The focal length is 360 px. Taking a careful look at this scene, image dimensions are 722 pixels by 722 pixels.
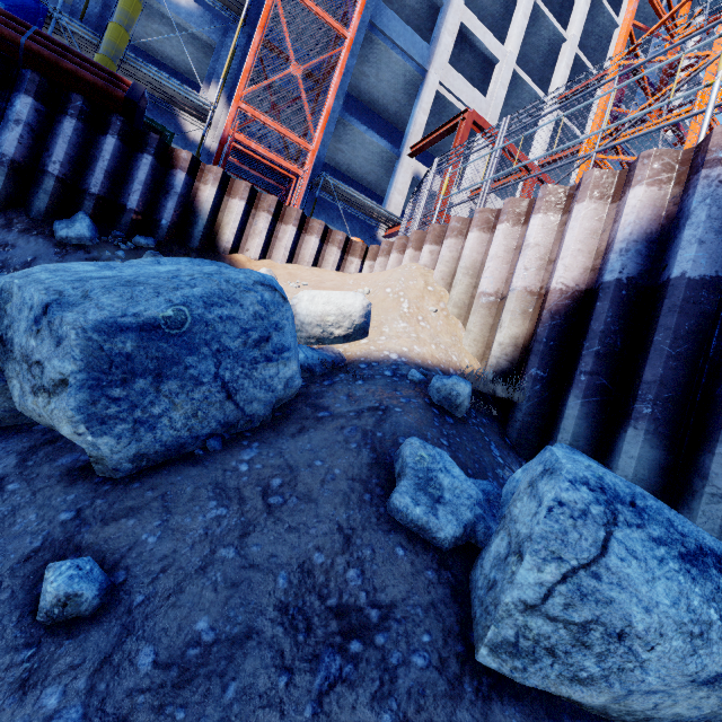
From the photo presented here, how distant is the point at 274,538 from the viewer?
5.09ft

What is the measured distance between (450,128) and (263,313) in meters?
15.5

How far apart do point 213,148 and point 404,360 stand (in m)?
13.6

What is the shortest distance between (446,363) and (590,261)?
1697mm

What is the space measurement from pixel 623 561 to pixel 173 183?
7137mm

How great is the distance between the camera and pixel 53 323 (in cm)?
159

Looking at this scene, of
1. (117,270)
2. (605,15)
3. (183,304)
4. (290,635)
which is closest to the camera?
(290,635)

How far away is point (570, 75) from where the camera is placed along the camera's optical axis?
75.7ft

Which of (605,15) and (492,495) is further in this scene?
(605,15)

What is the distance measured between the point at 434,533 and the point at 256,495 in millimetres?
854

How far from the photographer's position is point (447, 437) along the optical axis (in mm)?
2564

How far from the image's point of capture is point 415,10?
18.1 meters

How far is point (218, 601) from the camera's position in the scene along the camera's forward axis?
4.30 ft

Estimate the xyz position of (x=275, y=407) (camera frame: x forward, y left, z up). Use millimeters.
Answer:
(2461, 581, -319)

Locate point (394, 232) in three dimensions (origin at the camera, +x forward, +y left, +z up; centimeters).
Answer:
(1573, -145, 558)

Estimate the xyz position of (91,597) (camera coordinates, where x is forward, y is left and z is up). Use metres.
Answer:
(1.19, 0.89, -0.78)

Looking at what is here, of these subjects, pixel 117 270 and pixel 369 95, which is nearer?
pixel 117 270

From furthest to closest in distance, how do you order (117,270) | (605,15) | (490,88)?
1. (605,15)
2. (490,88)
3. (117,270)

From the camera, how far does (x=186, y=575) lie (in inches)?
53.8

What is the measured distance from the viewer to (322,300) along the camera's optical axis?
3707 millimetres

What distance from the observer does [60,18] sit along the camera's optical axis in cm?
958

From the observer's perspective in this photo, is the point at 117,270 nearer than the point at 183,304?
No

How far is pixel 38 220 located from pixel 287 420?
5.56 metres
